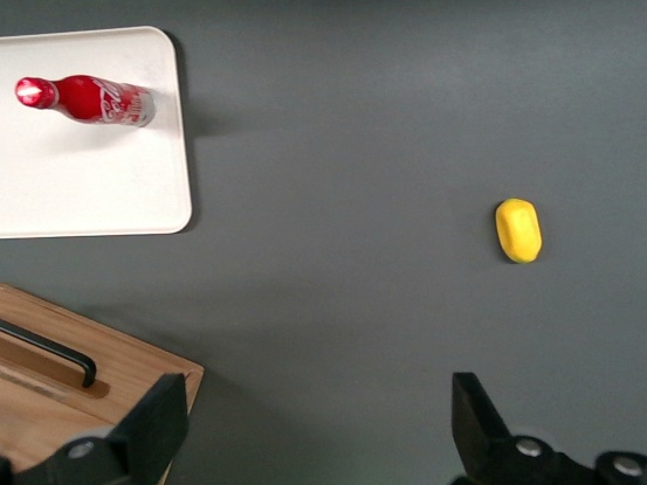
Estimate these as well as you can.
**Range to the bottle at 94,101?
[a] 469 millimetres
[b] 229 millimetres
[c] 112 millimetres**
a

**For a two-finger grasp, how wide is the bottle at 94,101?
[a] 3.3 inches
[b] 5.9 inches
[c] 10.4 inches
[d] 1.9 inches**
d

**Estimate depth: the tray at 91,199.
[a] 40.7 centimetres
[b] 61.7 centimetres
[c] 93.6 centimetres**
b

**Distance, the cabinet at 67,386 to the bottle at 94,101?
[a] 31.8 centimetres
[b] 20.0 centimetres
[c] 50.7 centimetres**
a

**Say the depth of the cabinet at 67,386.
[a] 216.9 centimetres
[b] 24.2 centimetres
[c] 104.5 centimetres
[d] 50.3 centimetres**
d

